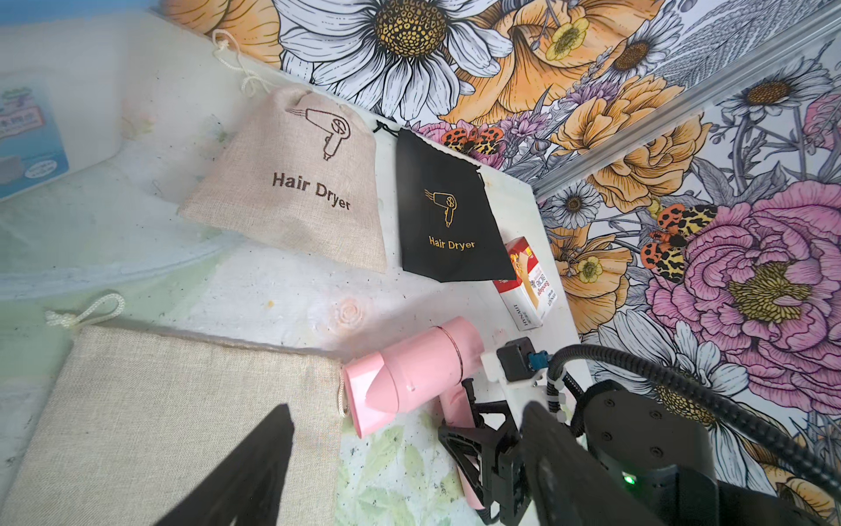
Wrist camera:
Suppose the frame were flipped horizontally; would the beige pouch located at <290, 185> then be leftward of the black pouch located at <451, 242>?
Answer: no
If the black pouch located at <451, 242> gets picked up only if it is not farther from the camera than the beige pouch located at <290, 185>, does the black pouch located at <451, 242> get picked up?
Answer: no
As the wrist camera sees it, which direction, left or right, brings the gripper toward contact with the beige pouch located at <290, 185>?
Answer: left
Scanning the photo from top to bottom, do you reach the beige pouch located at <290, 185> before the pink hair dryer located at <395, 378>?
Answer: yes
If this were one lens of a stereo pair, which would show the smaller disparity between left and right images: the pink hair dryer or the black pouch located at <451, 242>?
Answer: the black pouch
